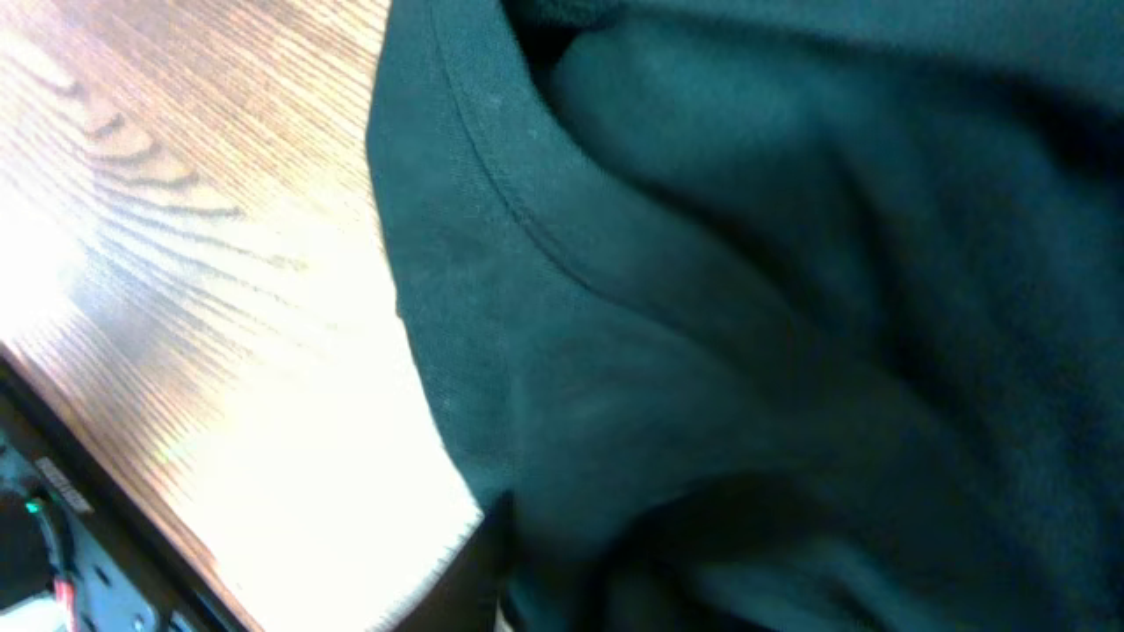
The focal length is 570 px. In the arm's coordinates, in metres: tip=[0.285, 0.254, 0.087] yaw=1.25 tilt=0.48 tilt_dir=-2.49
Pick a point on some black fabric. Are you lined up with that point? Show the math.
Black fabric: pixel (750, 211)
Going straight down, the gripper lands at: (647, 414)
Error right in the picture ≈ 0.020 m
Error up in the picture ≈ 0.052 m
Picture right, in the arm's axes = (cos(yaw), sin(yaw)) = (cos(1.25), sin(1.25)) = (0.315, 0.949)
Picture up, in the arm's axes = (-sin(yaw), cos(yaw)) = (-0.949, 0.315)
Move = error right × picture right + error up × picture up = 0.020 × (0.315, 0.949) + 0.052 × (-0.949, 0.315) = (-0.043, 0.035) m
Goal = tip + move = (0.285, 0.254) + (-0.043, 0.035) = (0.242, 0.289) m
Distance to move = √((-0.043)² + 0.035²) = 0.055 m
Lined up (within 0.02 m)? 0.055 ≥ 0.02, so no
